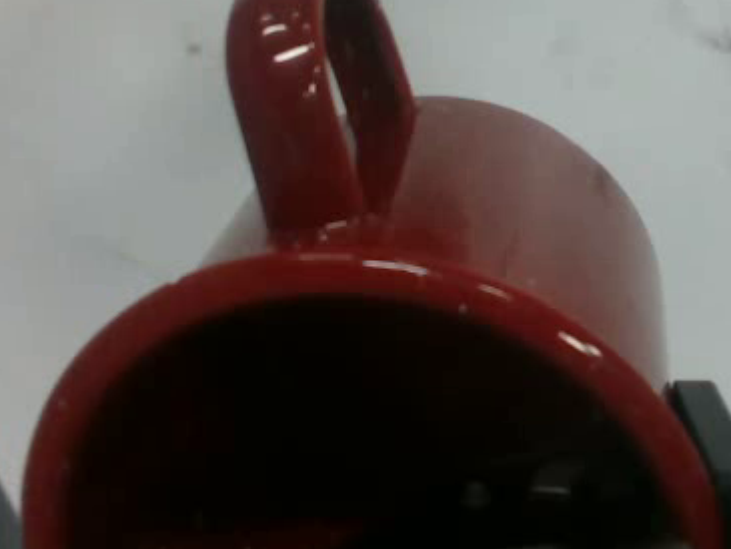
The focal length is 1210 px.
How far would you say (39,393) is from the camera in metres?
0.393

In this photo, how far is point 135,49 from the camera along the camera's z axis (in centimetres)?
36.7

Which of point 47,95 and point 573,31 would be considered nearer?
point 573,31

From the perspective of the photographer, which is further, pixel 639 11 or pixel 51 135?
pixel 51 135

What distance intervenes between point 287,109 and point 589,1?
20.6cm

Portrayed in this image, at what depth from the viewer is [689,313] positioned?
1.046 feet

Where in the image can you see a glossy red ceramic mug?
(419, 349)

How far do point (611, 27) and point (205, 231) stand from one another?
0.134 m

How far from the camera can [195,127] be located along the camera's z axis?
1.192 ft

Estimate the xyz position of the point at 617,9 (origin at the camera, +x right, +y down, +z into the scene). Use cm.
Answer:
(6.7, -7.1, 31.7)

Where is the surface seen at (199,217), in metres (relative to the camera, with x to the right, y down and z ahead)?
(-0.049, -0.017, 0.366)

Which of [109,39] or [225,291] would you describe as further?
[109,39]

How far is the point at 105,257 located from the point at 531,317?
0.269 metres

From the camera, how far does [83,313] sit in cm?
38.4

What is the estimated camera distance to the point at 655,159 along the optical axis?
1.043 feet

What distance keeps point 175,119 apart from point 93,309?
6.5 centimetres

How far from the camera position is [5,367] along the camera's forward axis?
1.298 feet

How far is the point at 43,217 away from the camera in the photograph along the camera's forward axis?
15.14 inches
